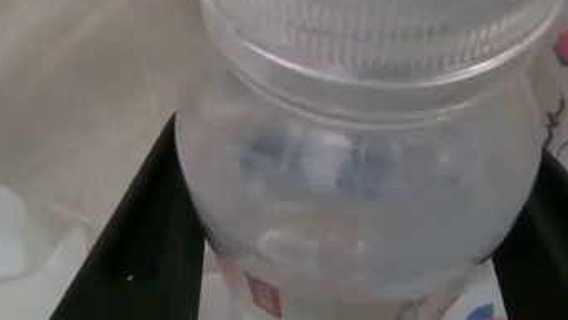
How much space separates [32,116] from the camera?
235 mm

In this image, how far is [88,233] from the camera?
0.227m

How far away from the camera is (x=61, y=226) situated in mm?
226

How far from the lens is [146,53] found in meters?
0.253

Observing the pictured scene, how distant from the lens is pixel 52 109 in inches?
9.36

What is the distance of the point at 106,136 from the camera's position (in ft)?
0.786

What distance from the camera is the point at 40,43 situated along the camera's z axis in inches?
9.19

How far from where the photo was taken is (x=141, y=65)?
0.824 feet

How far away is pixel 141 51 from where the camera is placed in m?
0.252

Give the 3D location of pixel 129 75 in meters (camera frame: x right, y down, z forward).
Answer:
(-0.071, -0.040, 0.249)
